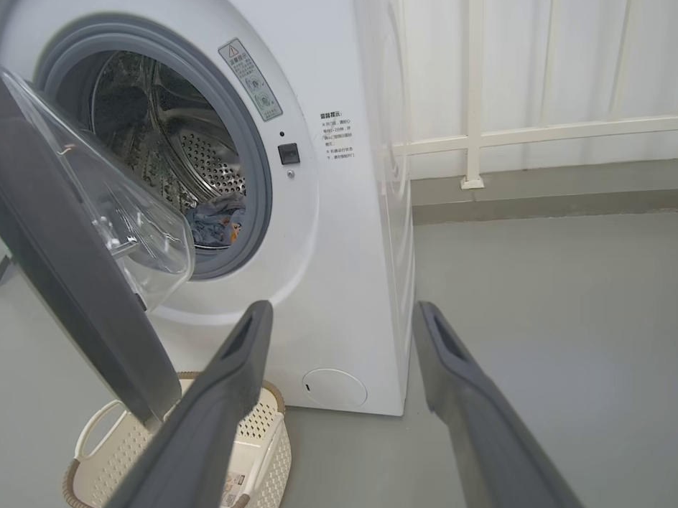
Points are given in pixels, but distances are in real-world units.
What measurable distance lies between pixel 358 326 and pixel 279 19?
34.8cm

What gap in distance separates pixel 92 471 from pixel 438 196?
105.4cm

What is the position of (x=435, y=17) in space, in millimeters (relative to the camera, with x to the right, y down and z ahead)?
(259, -637, 936)

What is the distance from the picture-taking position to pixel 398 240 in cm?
48.2

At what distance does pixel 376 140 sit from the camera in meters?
0.36

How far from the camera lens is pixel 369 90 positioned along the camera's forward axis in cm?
32.5

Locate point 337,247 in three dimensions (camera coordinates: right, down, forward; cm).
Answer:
(-0.2, -0.7, 40.4)

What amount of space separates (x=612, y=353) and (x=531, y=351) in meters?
0.13

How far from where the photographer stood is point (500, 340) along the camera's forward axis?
68.1 cm

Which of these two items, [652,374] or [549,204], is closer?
[652,374]

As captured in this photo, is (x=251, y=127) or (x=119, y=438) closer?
(x=251, y=127)

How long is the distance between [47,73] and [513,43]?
1052 mm

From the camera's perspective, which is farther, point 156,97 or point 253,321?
point 156,97

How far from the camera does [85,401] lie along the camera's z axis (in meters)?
0.72

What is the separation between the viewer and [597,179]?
3.486ft

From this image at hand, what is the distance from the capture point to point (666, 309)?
2.218ft

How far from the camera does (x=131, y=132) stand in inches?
24.87
